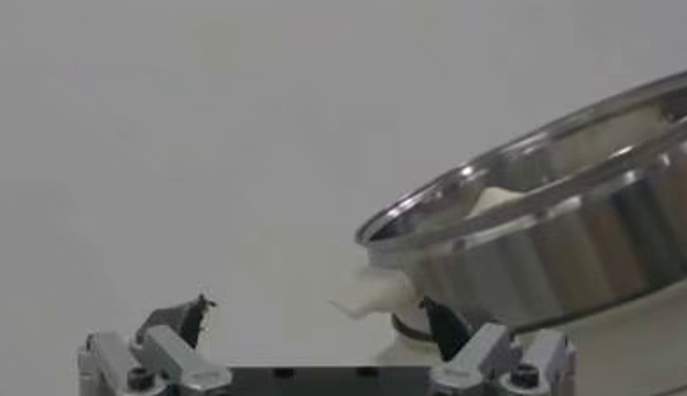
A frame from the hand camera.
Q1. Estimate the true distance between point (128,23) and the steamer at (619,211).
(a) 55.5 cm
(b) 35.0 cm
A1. a

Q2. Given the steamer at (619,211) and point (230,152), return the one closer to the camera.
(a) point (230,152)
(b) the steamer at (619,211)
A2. b

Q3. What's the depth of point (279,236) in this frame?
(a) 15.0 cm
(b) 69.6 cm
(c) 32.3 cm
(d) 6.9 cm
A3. b

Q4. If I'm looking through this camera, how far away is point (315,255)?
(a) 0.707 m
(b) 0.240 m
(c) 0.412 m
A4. a

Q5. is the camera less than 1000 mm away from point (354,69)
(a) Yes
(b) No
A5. a

